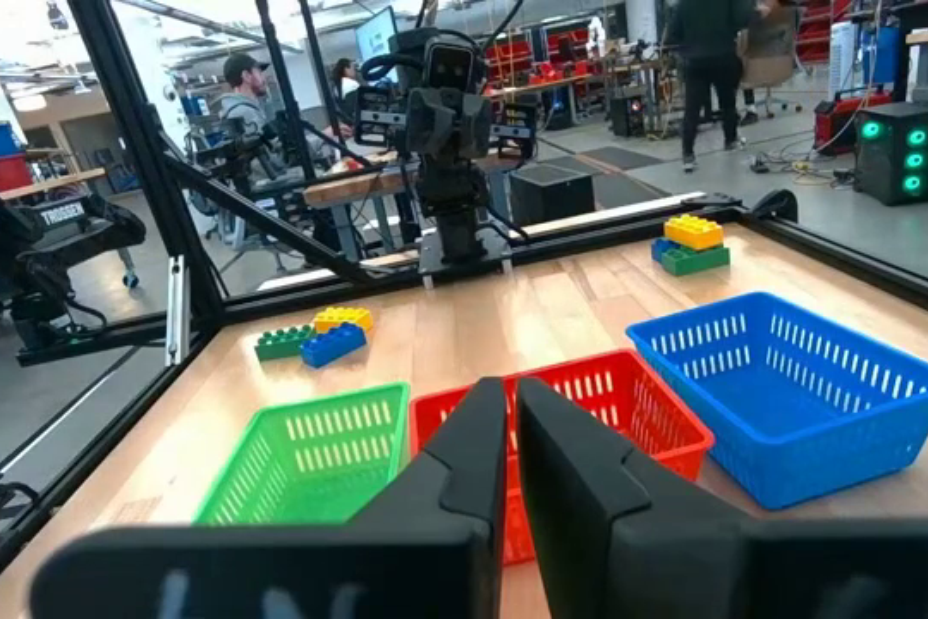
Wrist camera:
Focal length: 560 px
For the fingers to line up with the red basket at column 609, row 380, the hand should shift 3.4 in to the right.
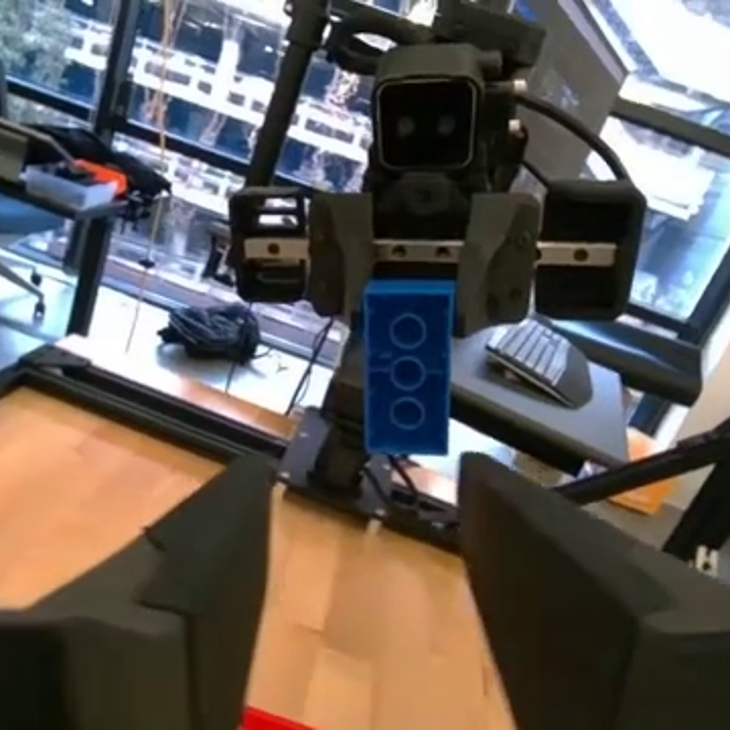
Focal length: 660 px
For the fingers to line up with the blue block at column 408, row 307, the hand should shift 1.1 in to the right.
